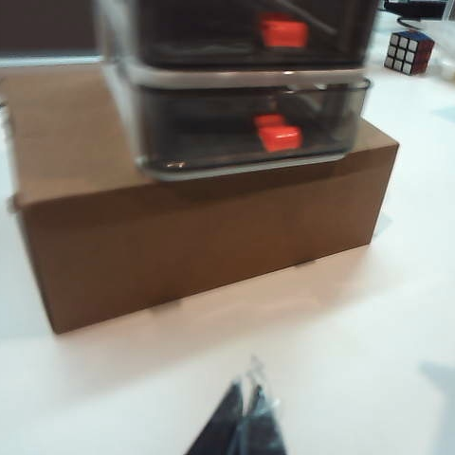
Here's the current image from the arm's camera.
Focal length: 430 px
Query: After going 40 cm forward, am I still short of the three-tier smoky plastic drawer near (172, 33)?
A. No B. Yes
Result: A. No
Query: Lateral offset, tool tip to the three-tier smoky plastic drawer near (172, 33)?
A. 4.5 cm to the left B. 4.5 cm to the right
Result: A. 4.5 cm to the left
Query: Determine the vertical component, in the gripper camera image, of the three-tier smoky plastic drawer near (172, 33)'s offset from the gripper's pointing line.
A. 6.2 cm down B. 6.2 cm up
Result: B. 6.2 cm up
